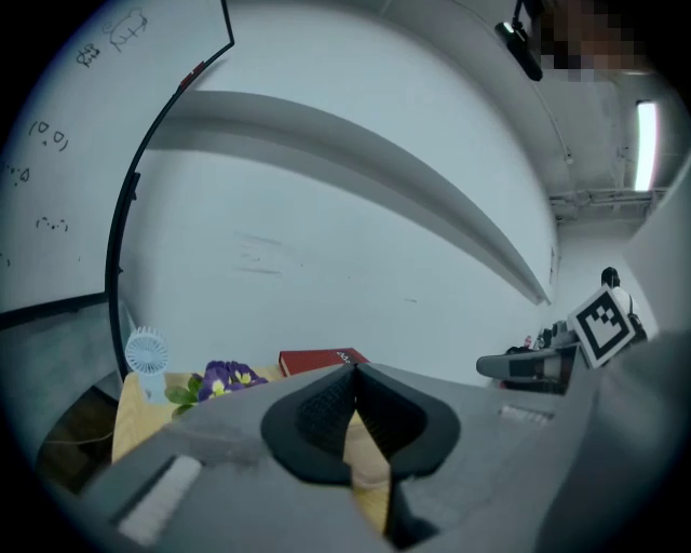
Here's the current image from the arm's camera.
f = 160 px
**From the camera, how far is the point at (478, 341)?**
95.5 cm

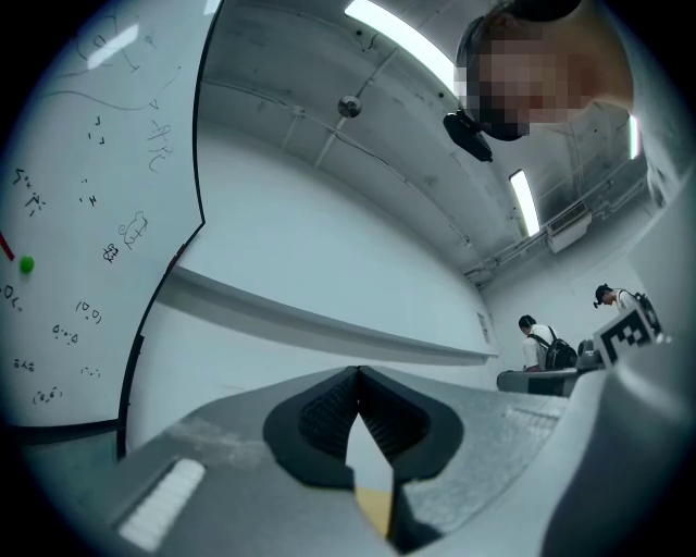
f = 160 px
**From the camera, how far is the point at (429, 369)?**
130.6 cm

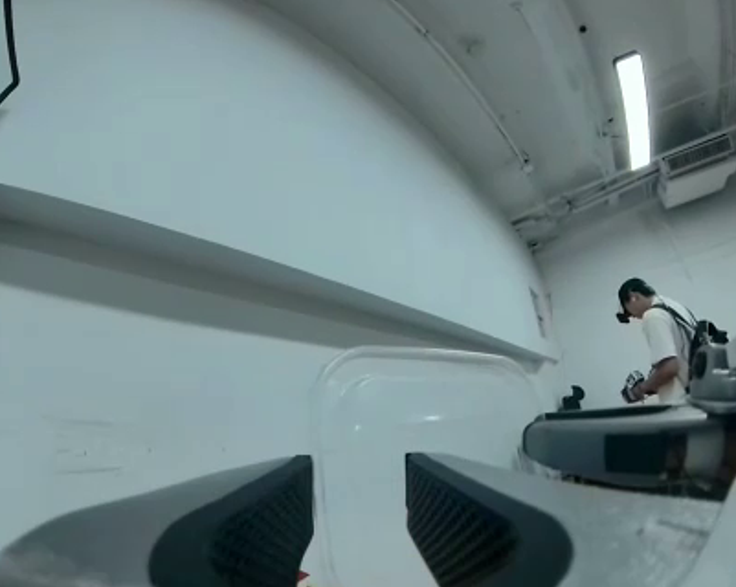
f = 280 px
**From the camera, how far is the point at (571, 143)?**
219.1 cm

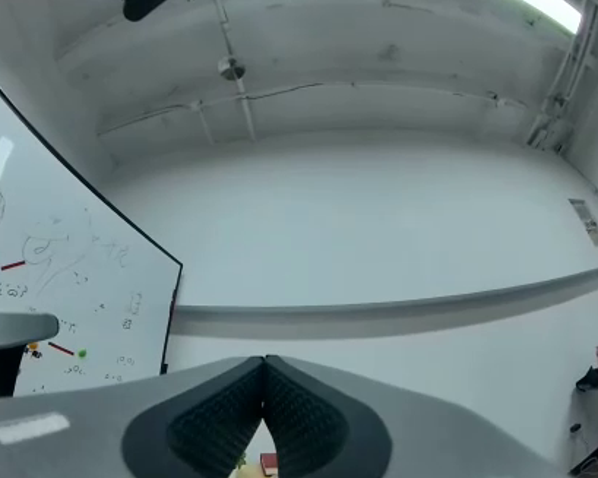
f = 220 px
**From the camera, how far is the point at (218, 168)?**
171.7 cm

